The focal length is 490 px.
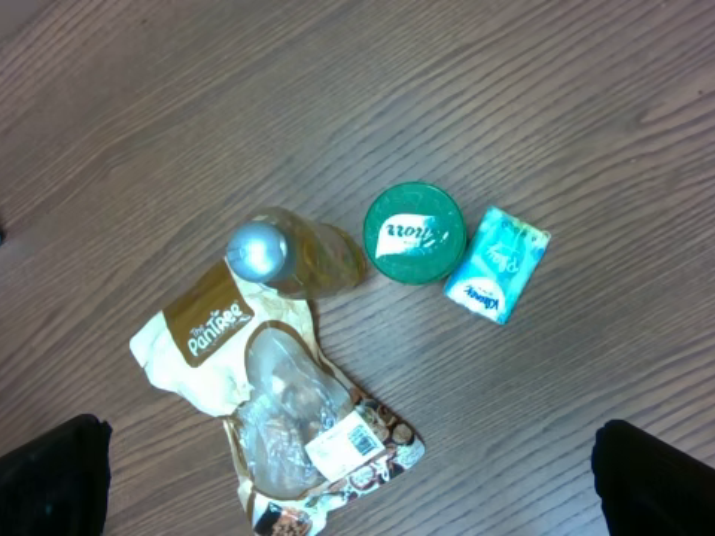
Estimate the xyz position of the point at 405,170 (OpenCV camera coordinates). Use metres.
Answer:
(0.039, -0.079, 0.389)

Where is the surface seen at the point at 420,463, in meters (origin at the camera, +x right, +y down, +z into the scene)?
(0.051, 0.157, 0.385)

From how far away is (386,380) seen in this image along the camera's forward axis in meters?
0.391

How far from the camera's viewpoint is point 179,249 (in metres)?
0.428

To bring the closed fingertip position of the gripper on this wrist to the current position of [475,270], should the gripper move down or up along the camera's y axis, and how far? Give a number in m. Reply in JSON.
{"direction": "up", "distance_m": 0.033}

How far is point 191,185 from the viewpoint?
42.6cm

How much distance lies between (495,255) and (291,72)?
0.229 metres

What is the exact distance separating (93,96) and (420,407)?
1.328ft

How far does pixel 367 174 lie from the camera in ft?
1.297

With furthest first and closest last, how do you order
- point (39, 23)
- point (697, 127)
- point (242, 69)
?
point (39, 23) → point (242, 69) → point (697, 127)

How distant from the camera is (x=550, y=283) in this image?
0.367m

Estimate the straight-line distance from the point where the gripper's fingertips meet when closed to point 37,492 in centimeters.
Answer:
5.4

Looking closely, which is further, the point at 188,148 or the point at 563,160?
the point at 188,148

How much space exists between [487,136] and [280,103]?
6.87 inches

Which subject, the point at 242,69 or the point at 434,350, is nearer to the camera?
the point at 434,350

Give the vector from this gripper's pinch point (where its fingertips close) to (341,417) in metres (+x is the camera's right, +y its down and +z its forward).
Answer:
(-0.013, 0.077, 0.267)

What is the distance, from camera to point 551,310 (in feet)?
1.203

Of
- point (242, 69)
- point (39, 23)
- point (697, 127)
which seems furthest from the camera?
point (39, 23)

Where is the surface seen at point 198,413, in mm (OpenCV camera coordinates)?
(-138, 127, 423)

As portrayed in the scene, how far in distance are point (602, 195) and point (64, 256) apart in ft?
1.536

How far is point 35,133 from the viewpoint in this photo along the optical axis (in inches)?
18.02

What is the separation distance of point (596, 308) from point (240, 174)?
307mm

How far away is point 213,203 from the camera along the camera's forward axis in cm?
42.2

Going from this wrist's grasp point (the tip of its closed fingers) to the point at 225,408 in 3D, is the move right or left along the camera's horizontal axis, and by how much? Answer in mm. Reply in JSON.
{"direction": "left", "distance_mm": 106}

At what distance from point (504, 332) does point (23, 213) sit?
0.452 meters

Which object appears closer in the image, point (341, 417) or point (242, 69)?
point (341, 417)

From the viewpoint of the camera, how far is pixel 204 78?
0.424 m
